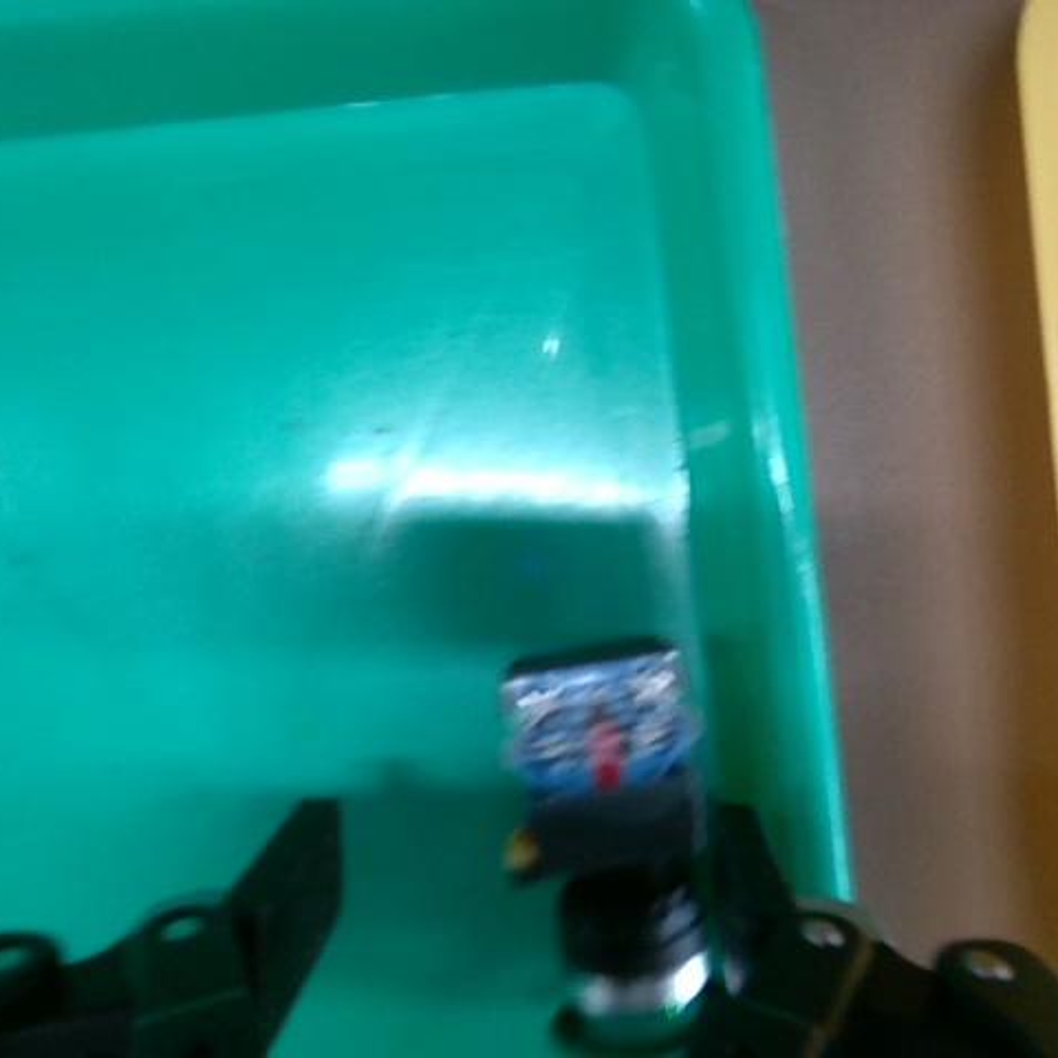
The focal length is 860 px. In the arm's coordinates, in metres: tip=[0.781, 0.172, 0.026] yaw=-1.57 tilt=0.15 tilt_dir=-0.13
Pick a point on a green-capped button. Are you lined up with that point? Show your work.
Green-capped button: at (633, 922)
Where the gripper would land: (533, 842)
Gap right in the picture ≈ 0.019 m
Gap up in the picture ≈ -0.016 m
Picture right, in the arm's axes = (cos(yaw), sin(yaw)) = (cos(-1.57), sin(-1.57)) = (0.001, -1.000)
Picture up, in the arm's axes = (-sin(yaw), cos(yaw)) = (1.000, 0.001)
Move = gap right × picture right + gap up × picture up = 0.019 × (0.001, -1.000) + (-0.016) × (1.000, 0.001) = (-0.016, -0.019) m
New position = tip + move = (0.781, 0.172) + (-0.016, -0.019) = (0.765, 0.153) m
Length of the move = √((-0.016)² + (-0.019)²) = 0.025 m
Lined up (within 0.02 m)? 0.025 ≥ 0.02, so no
